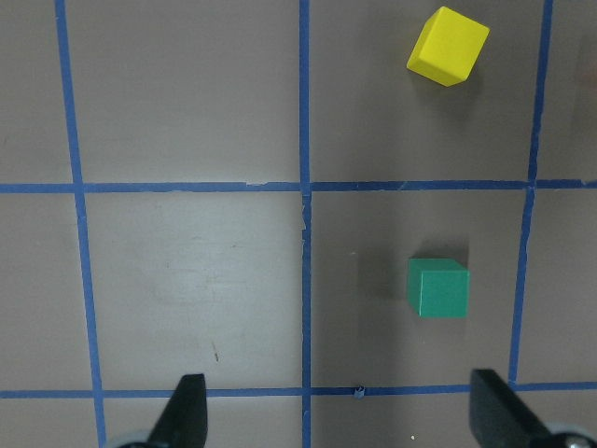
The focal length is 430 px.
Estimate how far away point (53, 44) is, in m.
0.43
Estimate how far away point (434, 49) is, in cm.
38.7
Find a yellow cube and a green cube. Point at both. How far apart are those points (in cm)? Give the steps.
Yellow cube: at (449, 47), depth: about 38.7 cm
Green cube: at (438, 287), depth: about 42.9 cm
Difference across the image: about 22.1 cm
Depth difference = 42.9 - 38.7 = 4.2 cm
Straight-line distance = sqrt(difference across the image^2 + depth difference^2) = sqrt(22.1^2 + 4.2^2) = 22.5 cm
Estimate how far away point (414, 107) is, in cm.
44.5
